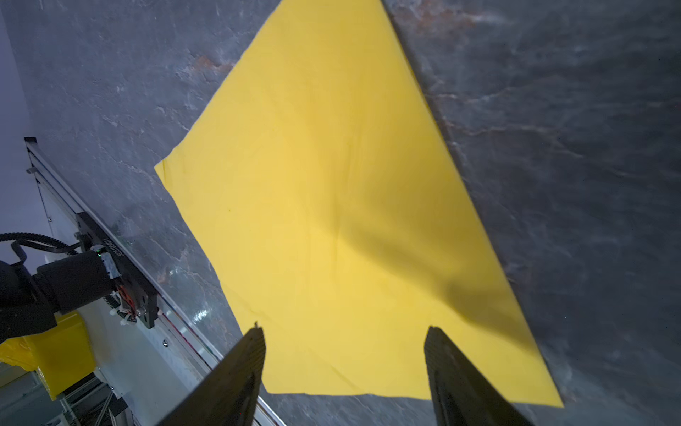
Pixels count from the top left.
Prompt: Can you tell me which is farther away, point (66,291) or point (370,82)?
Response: point (66,291)

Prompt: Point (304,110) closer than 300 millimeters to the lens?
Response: yep

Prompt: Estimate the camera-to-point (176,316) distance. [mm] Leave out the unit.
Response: 282

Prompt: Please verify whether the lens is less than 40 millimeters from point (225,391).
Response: nope

